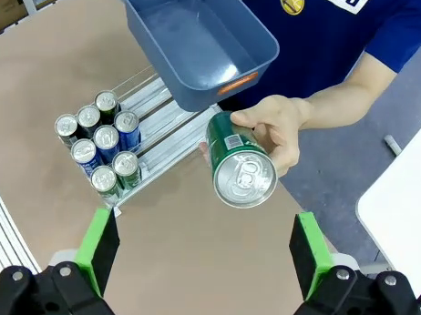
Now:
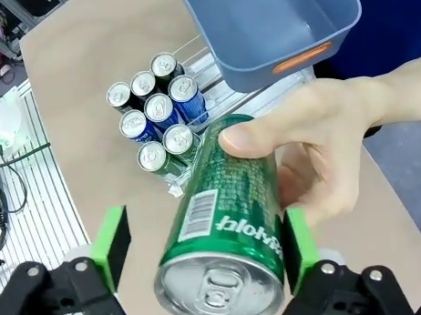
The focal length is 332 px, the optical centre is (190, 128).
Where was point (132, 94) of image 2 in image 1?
[79, 125]
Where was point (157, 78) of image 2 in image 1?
[101, 112]
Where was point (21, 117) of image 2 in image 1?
out of view
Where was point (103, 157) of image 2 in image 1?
[40, 185]
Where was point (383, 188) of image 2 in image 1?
[293, 201]
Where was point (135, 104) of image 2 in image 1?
[79, 134]
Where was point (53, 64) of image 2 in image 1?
out of view
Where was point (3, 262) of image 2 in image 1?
out of view
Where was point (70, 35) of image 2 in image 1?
[3, 66]
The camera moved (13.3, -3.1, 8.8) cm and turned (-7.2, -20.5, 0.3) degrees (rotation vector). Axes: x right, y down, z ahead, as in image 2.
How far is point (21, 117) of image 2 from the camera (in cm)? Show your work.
Match in image 1: out of view, so can't triangulate
Depth ≈ 101.9 cm
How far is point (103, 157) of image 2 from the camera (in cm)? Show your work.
Match in image 1: (40, 185)
Lens distortion: too large to triangulate
Depth ≈ 80.6 cm
